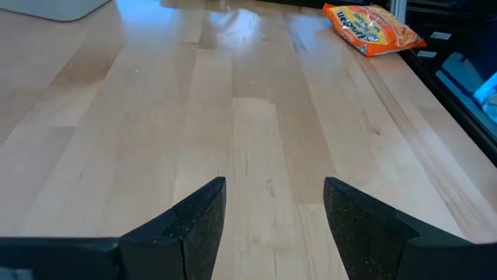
the orange packet at (370, 27) horizontal side vs hand: right
EE vertical move in image to aim at the orange packet at (370, 27): up
remaining stroke from the gripper tips to the orange packet at (370, 27): 360 millimeters
